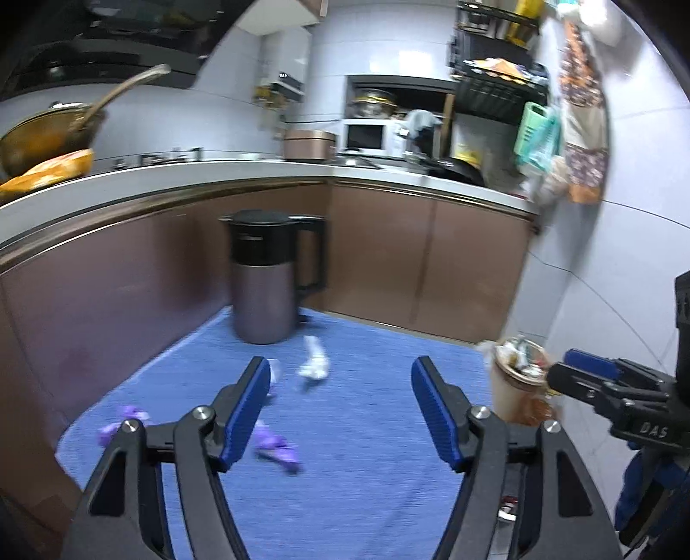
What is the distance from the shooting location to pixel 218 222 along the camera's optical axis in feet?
1.745

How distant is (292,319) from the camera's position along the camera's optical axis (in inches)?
20.80

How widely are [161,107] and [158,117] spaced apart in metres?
0.047

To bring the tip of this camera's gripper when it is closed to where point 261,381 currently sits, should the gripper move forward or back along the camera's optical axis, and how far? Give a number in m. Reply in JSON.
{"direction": "back", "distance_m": 0.026}

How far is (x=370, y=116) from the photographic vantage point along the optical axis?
1.390 metres

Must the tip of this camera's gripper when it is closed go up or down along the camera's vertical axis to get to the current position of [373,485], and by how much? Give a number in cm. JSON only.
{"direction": "down", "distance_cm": 20.4}

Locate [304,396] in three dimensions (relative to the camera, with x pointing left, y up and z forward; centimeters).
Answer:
(5.7, -16.8, 39.0)

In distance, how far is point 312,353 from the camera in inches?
18.03

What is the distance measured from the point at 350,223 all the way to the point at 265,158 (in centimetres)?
72.7

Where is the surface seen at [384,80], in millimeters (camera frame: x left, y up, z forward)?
(-287, 1391, 1333)

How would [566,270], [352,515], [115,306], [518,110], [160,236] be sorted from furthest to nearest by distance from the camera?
[518,110]
[566,270]
[160,236]
[115,306]
[352,515]

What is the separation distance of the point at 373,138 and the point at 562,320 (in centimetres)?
140.8

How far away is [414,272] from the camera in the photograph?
3.755 ft

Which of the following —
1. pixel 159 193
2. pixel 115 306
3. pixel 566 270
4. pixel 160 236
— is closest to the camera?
pixel 115 306

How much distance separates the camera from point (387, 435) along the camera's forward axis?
0.329 meters

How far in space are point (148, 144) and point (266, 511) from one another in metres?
1.162

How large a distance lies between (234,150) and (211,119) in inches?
9.81

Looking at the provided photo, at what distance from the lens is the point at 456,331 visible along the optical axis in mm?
1182

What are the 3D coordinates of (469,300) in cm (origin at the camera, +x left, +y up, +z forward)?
(-58.3, -4.7, 110.1)

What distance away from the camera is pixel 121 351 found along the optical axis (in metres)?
0.335

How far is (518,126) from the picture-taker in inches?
42.75

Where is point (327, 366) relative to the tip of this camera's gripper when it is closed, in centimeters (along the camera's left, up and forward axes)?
(2.5, -10.1, 32.6)

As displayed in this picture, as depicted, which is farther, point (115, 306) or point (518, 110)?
point (518, 110)

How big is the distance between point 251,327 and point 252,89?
1.396 meters

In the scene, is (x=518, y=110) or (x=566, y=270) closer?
(x=566, y=270)

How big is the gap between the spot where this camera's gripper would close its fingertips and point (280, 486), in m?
0.243

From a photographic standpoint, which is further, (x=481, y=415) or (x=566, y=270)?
(x=566, y=270)
